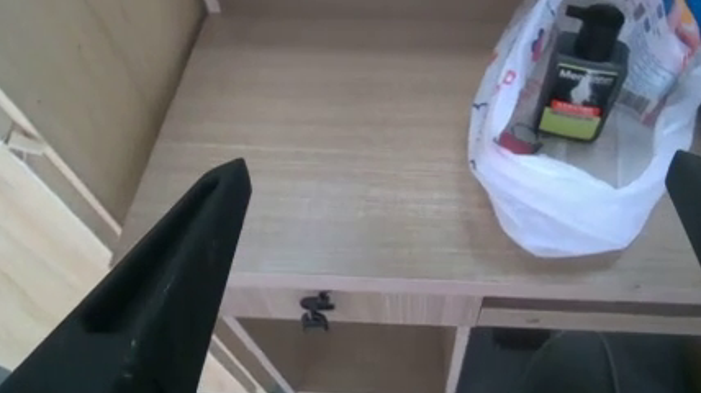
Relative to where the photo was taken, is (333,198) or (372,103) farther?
(372,103)

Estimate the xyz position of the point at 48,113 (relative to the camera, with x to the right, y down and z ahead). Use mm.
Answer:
(-220, -60, 421)

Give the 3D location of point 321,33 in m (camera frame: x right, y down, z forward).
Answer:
(-0.031, -0.174, 0.594)

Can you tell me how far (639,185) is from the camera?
0.355m

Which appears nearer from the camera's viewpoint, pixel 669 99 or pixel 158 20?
pixel 669 99

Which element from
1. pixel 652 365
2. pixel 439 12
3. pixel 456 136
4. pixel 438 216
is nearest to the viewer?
pixel 438 216

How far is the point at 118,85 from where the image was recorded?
0.500 metres

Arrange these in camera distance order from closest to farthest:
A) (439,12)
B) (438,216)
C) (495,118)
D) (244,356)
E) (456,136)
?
(495,118) < (438,216) < (456,136) < (439,12) < (244,356)

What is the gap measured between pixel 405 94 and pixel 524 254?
0.201 metres

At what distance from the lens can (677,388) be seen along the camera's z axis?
0.979m

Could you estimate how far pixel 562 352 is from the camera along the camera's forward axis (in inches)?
40.85

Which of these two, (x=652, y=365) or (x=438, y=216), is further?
(x=652, y=365)

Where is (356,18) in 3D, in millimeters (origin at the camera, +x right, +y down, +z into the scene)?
(6, -195, 605)

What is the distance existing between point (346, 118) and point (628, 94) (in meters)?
0.265

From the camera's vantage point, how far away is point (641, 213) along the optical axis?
0.380 m

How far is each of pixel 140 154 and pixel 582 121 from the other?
1.341 ft

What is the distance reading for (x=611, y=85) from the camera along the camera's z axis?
16.70 inches

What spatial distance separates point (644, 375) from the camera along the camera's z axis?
39.29 inches

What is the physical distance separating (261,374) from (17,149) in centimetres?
66.3

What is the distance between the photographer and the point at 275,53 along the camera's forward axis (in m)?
0.581

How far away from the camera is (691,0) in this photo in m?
0.409

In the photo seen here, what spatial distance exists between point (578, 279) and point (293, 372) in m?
0.605

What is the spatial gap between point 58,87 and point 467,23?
394 mm
